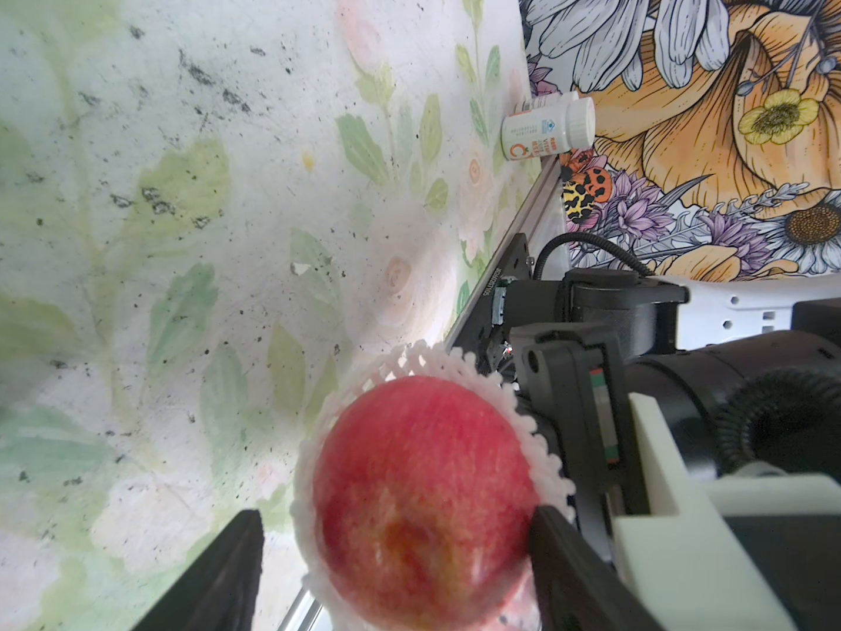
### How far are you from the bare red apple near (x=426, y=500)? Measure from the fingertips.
It measures 19 mm.

